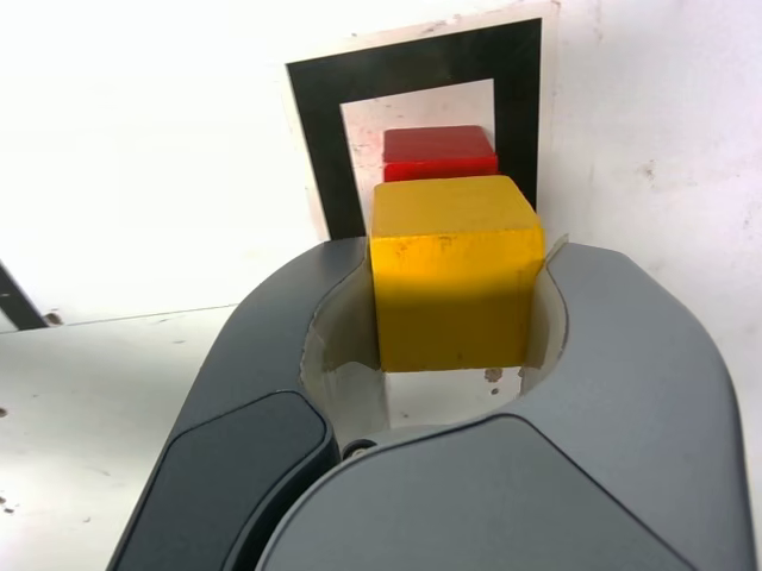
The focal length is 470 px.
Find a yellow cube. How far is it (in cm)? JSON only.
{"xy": [456, 243], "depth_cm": 10.2}
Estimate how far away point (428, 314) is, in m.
0.109
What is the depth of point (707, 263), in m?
0.227
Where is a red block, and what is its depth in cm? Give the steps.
Pixel: (426, 151)
Edges: (383, 156), (491, 149)
Apparent size = sqrt((491 - 383)^2 + (156 - 149)^2) = 108 px
Physical size: about 3.8 cm
Depth = focal length * physical size / apparent size = 470 * 3.8 / 108 = 16.5 cm
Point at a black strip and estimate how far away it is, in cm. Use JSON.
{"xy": [501, 54], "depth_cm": 17.6}
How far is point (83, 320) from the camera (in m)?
0.256
